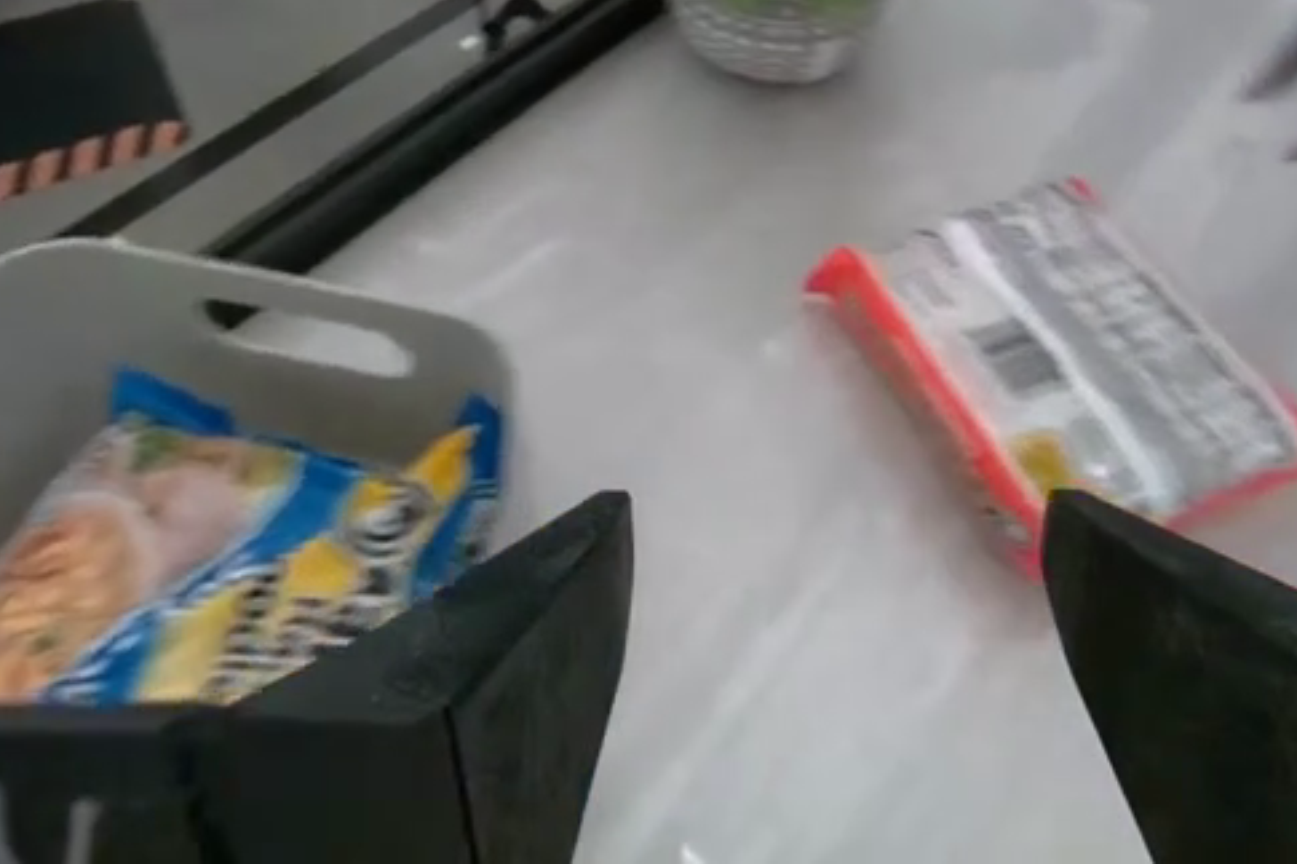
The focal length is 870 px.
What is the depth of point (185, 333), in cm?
21.5
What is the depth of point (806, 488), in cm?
27.6
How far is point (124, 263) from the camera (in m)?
0.20
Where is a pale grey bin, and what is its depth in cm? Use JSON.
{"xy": [78, 306], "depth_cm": 20.8}
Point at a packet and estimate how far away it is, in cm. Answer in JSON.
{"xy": [1079, 383], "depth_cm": 26.4}
